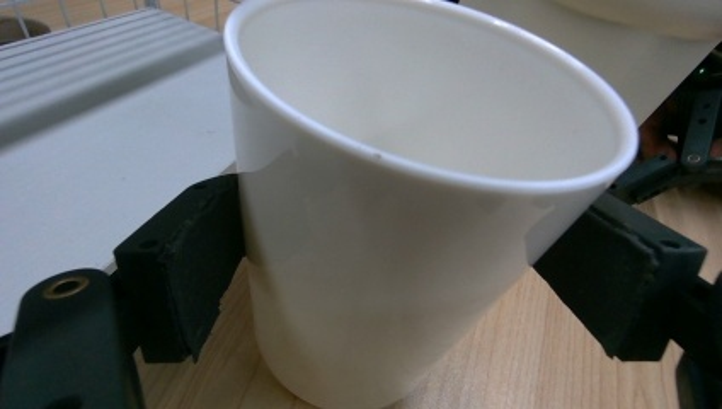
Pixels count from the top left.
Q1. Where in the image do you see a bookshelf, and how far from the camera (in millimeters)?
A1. I can't tell, because I don't see any bookshelf.

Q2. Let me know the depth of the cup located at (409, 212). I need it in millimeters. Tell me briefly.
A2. Somewhere near 51 mm.

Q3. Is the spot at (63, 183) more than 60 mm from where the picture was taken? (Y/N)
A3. Y

